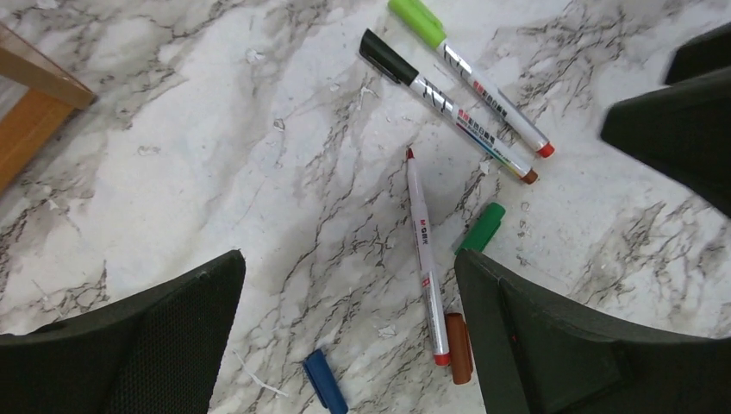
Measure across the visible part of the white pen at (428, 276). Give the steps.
True size ≈ 13.5 cm
Endpoints: (408, 149), (443, 365)
Size in the image = √((443 - 408)² + (365 - 149)²) = 219 px
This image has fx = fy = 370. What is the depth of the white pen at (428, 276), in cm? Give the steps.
Depth = focal length × true size / size in the image = 370 × 13.5 / 219 = 22.8 cm
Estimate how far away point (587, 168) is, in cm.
25.1
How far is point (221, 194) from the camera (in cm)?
22.6
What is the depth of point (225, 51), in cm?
22.8
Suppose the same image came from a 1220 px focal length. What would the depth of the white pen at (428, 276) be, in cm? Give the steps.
Depth = focal length × true size / size in the image = 1220 × 13.5 / 219 = 75.2 cm
